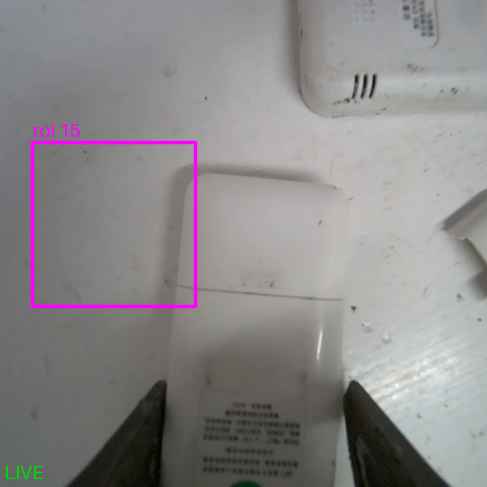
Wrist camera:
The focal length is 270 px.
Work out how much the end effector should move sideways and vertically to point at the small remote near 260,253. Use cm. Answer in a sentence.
Getting the TCP in line with the small remote near 260,253 takes 0.2 centimetres right and 4.9 centimetres up.
